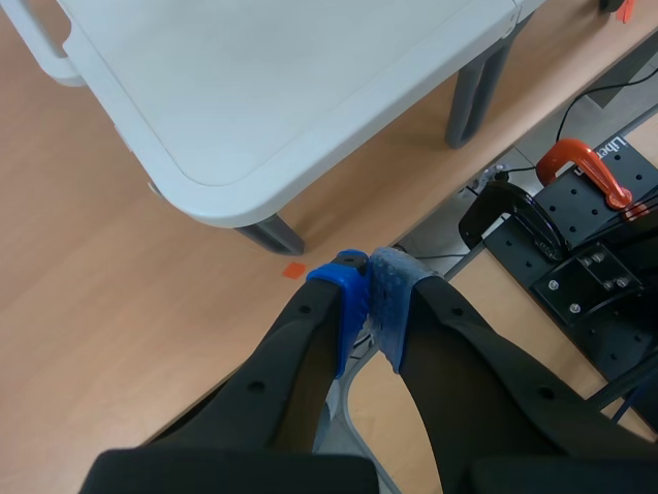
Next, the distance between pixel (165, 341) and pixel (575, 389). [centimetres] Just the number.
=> 46.9
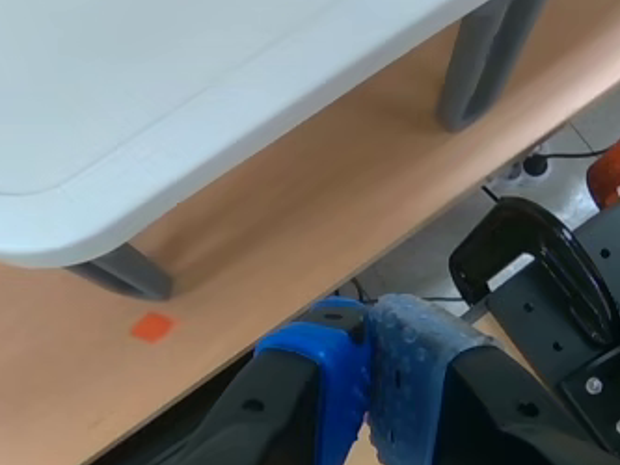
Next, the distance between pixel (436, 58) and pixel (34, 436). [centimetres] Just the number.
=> 37.7
